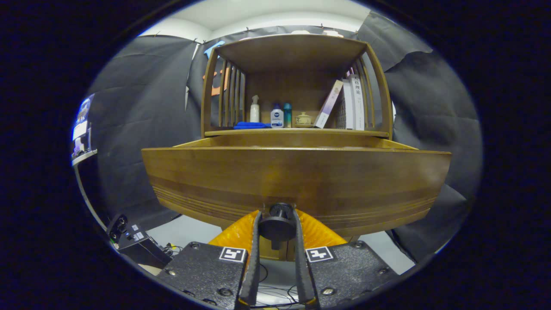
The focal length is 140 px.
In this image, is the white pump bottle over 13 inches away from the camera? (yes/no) yes
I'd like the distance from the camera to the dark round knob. 4.2 inches
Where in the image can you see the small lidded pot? column 303, row 119
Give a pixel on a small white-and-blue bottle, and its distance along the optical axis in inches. column 277, row 117, 23.9 inches
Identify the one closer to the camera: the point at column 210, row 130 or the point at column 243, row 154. the point at column 243, row 154
